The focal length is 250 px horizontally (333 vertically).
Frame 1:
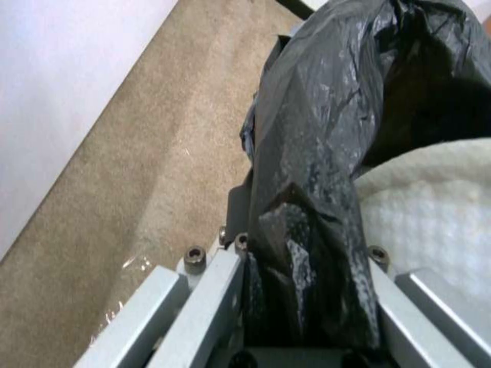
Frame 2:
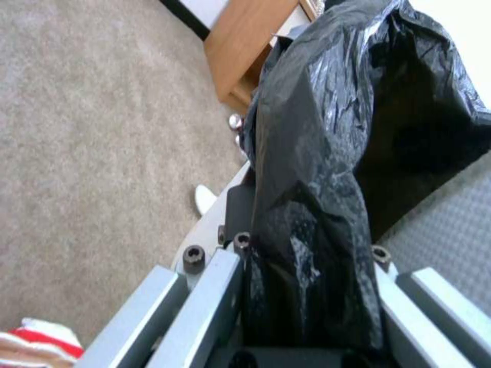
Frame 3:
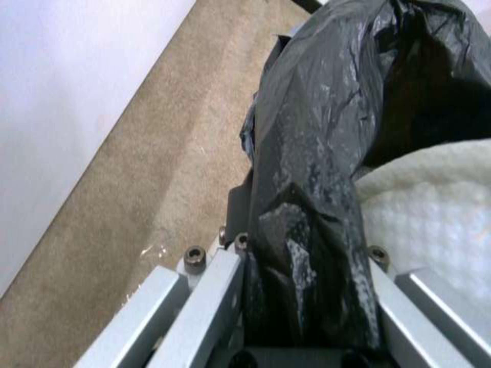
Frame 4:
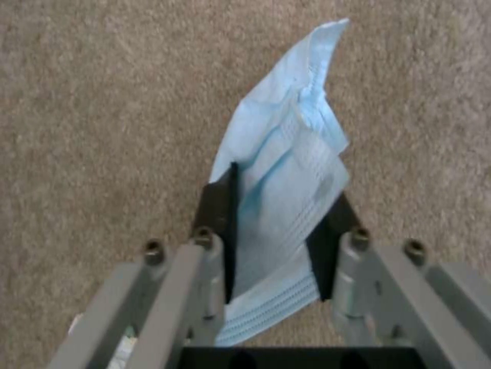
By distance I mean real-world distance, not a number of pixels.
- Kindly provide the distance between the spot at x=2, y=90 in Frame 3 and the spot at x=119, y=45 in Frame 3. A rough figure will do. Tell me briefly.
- Best guess: 0.22 m.
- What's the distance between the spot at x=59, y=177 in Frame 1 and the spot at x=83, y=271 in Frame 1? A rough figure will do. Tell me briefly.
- Straight line: 0.14 m.
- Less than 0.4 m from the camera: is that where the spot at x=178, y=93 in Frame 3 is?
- No
